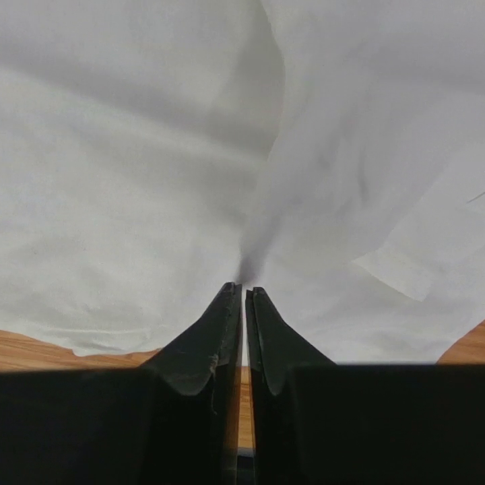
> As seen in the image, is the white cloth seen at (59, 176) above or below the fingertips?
Above
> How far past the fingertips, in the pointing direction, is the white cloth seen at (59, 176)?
4.3 centimeters
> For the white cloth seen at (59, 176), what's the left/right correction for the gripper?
Left by 7.0 centimeters
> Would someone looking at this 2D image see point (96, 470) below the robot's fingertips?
Yes
